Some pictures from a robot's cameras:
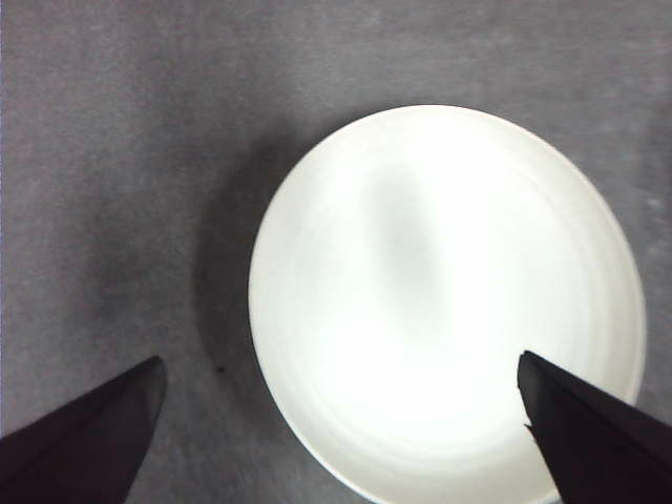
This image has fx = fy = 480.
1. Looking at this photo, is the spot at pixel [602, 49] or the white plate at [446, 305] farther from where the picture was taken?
spot at pixel [602, 49]
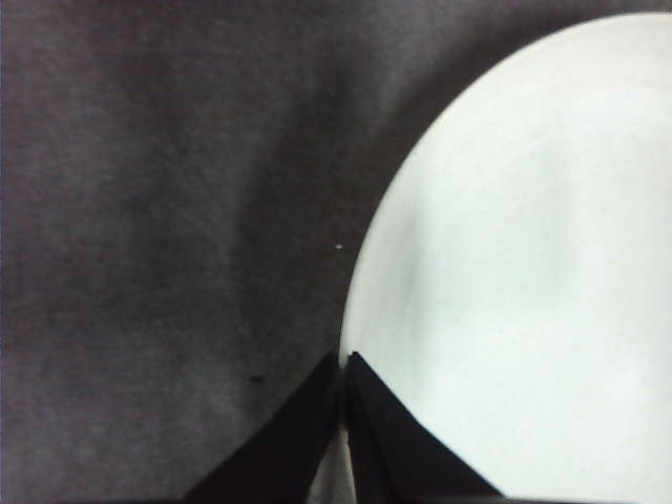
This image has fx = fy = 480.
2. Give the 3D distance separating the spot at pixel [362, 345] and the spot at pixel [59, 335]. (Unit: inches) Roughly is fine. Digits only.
3
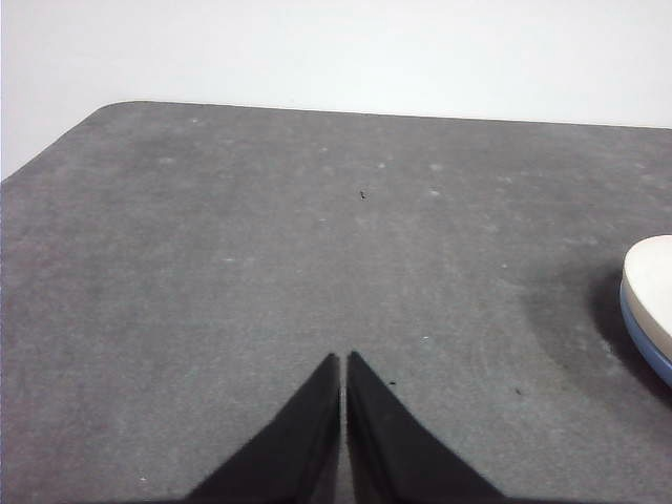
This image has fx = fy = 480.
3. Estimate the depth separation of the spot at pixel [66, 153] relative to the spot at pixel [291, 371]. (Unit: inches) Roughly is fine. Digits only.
9
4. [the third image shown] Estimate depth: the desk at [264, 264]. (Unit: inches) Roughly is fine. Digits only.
14
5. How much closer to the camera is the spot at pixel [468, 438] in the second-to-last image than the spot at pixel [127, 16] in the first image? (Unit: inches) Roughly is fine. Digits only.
5
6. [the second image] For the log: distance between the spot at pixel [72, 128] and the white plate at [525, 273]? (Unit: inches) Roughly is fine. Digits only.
6
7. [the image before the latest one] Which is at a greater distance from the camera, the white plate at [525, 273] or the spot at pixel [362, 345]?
white plate at [525, 273]
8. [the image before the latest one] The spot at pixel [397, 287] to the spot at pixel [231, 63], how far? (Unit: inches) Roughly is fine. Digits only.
3
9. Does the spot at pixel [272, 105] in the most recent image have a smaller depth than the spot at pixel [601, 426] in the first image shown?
no
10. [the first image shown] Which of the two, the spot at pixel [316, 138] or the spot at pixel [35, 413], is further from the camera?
spot at pixel [316, 138]
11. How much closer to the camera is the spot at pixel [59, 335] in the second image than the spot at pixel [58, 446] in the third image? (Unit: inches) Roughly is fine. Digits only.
4
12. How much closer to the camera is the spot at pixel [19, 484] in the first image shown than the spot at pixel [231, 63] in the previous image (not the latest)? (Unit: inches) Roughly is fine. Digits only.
3
